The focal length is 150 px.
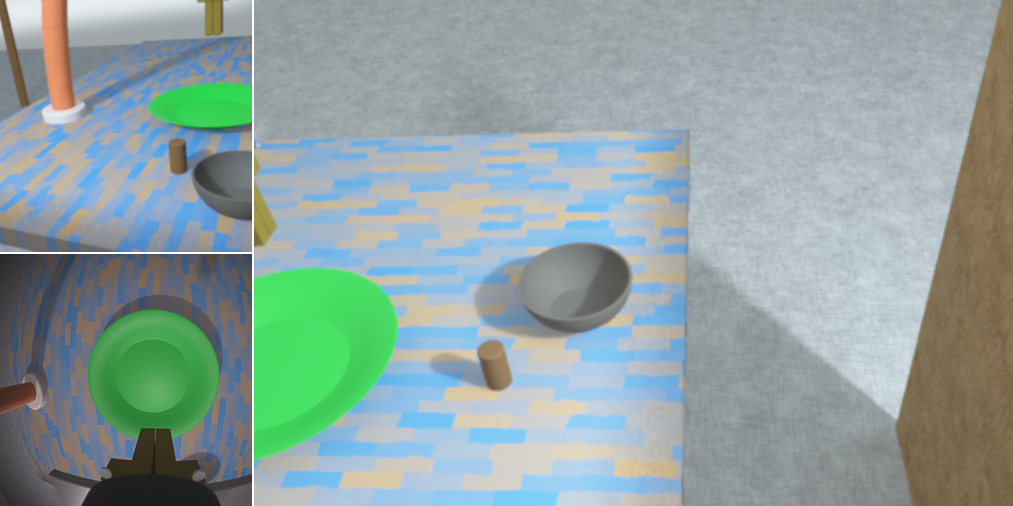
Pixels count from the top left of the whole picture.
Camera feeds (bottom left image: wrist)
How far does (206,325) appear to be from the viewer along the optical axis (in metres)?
0.226

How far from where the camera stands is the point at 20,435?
131.4cm

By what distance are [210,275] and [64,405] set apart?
424 mm

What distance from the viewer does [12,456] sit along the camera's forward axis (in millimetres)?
1471

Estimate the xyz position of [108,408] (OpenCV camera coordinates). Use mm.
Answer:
(-33, 52, 270)

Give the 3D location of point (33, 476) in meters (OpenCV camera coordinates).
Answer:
(-1.326, 1.231, 1.403)

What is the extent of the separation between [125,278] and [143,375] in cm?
20.7

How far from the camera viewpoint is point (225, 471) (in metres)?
0.243

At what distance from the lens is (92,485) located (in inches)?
1.99

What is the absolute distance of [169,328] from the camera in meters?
0.231

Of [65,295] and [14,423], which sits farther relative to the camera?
[14,423]

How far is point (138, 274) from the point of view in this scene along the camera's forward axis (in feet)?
0.803

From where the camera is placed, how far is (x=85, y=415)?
30.5cm

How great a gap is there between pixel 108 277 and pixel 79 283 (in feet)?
0.241

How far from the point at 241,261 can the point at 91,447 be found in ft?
1.874
